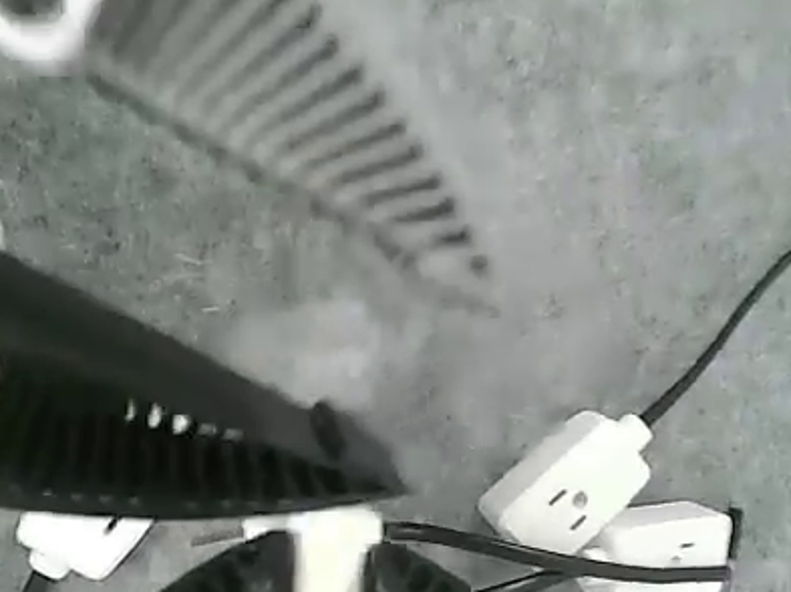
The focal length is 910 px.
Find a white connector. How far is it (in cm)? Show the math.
Location: (89, 546)
Edges: (22, 545), (131, 550)
Size in the image = √((131 - 22)² + (550 - 545)²) = 109 px
Physical size ≈ 2.9 cm
Distance = focal length × physical size / size in the image = 910 × 2.9 / 109 = 24.2 cm
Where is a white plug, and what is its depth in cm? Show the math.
Location: (572, 484)
Edges: (514, 539), (639, 420)
Size in the image = √((639 - 514)² + (539 - 420)²) = 173 px
Physical size ≈ 5.7 cm
Distance = focal length × physical size / size in the image = 910 × 5.7 / 173 = 30.0 cm
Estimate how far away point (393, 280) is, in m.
0.273
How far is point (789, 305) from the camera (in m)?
0.321
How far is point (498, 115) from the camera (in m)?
0.272
